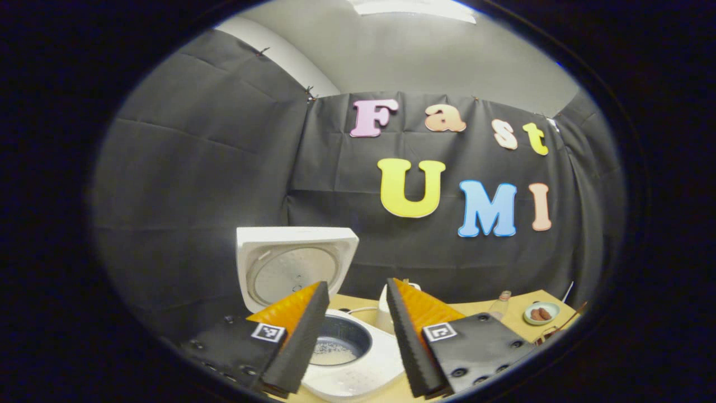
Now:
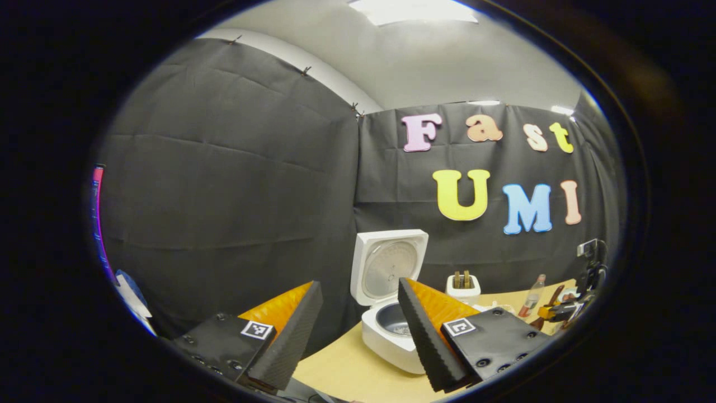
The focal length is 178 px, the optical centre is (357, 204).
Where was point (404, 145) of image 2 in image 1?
[351, 129]
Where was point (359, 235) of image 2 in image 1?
[240, 225]
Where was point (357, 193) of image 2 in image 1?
[292, 179]
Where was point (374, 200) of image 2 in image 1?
[309, 187]
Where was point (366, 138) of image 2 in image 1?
[312, 121]
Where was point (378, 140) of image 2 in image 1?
[324, 123]
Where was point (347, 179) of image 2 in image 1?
[282, 164]
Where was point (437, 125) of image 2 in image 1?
[392, 111]
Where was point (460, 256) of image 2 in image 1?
[404, 258]
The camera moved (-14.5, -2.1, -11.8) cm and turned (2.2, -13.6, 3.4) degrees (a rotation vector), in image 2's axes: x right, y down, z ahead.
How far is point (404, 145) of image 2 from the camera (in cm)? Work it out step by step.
Match in image 1: (351, 129)
Lens distortion: too large to triangulate
Estimated depth ≈ 113.3 cm
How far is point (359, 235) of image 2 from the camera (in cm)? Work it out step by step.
Match in image 1: (240, 225)
Lens distortion: too large to triangulate
Estimated depth ≈ 43.4 cm
